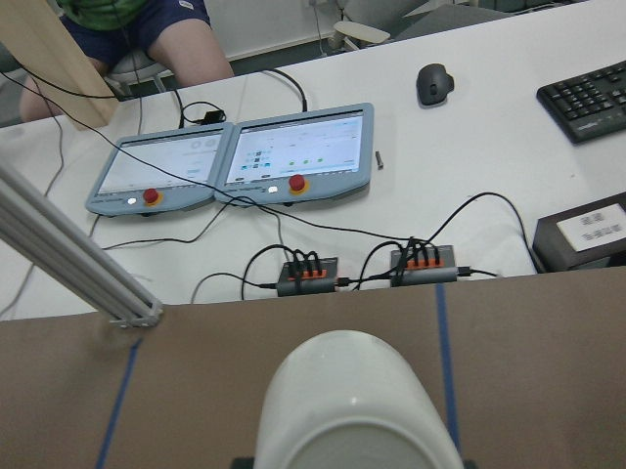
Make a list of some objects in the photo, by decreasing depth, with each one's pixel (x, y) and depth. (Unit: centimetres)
wooden post: [30, 30], 96.8 cm
gray tablet: [153, 173], 94.6 cm
black computer mouse: [433, 82], 88.0 cm
gray tablet: [324, 153], 84.4 cm
black keyboard: [586, 106], 76.4 cm
gray connector box: [304, 277], 68.7 cm
gray connector box: [424, 269], 64.5 cm
black box: [556, 253], 57.8 cm

